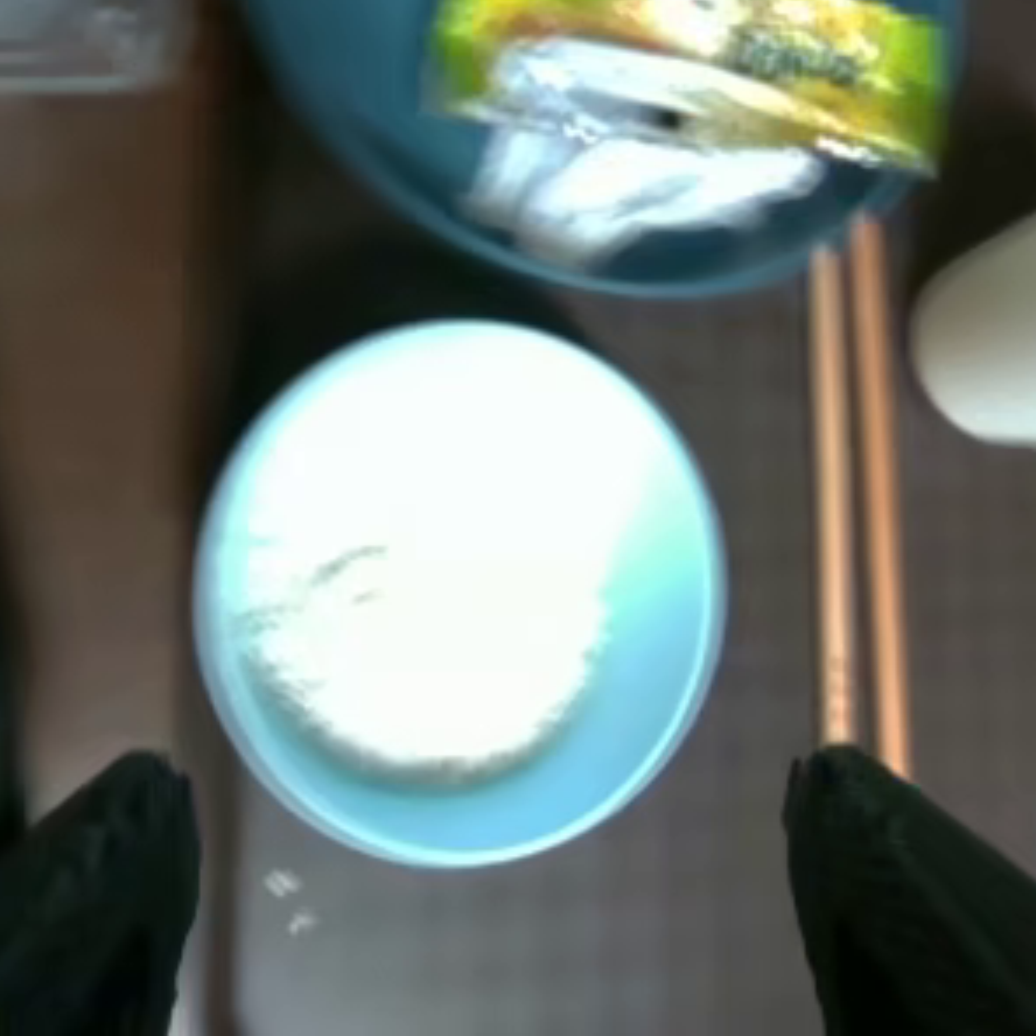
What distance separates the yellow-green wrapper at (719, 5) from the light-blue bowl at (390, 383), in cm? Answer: I'd say 13.1 cm.
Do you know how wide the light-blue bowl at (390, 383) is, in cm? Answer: 12.0 cm wide.
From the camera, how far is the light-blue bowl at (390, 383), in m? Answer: That's 0.264 m.
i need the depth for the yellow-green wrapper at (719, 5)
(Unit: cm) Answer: 29.2 cm from the camera.
